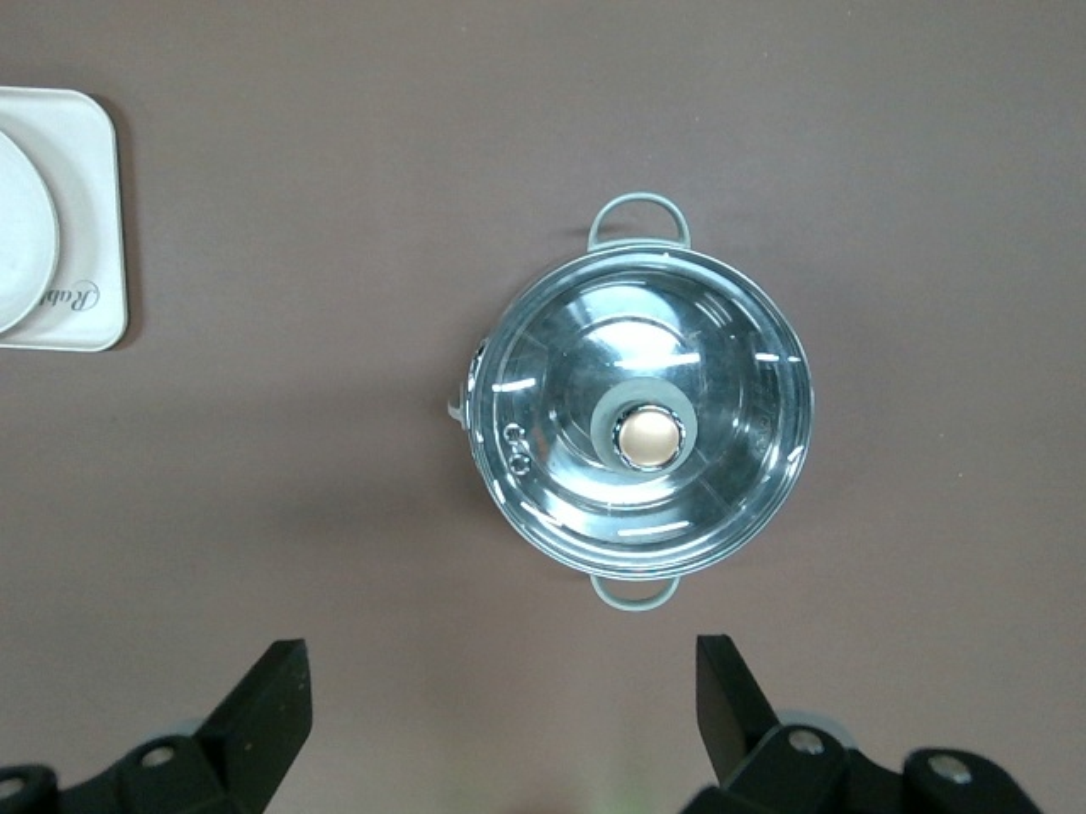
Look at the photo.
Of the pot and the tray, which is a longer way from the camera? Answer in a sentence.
Ranking the pot and the tray by depth, the farther comes out as the tray.
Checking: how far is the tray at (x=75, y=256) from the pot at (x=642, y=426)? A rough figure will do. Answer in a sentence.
The straight-line distance between the tray and the pot is 52 cm.
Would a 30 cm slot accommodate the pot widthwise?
Yes
